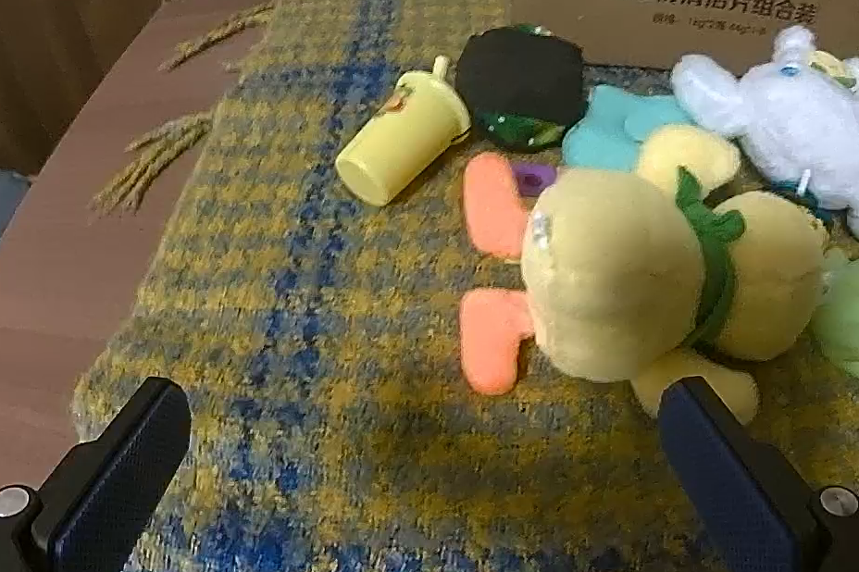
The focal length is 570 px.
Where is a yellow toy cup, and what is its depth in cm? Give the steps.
Position in the image: (399, 146)
Edge pixels: (342, 185), (454, 89)
Size in pixels = sqrt((454 - 342)^2 + (185 - 89)^2) = 148 px
Actual size: about 6.5 cm
Depth = focal length * actual size / size in pixels = 570 * 6.5 / 148 = 25.0 cm
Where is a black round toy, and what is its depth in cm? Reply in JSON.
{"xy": [522, 78], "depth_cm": 23.7}
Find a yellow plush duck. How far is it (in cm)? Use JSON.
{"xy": [653, 278], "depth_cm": 15.3}
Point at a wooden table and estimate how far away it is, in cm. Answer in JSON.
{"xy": [50, 241], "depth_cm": 27.1}
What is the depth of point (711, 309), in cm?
16.8
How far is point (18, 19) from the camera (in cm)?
47.5
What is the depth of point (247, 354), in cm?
20.4
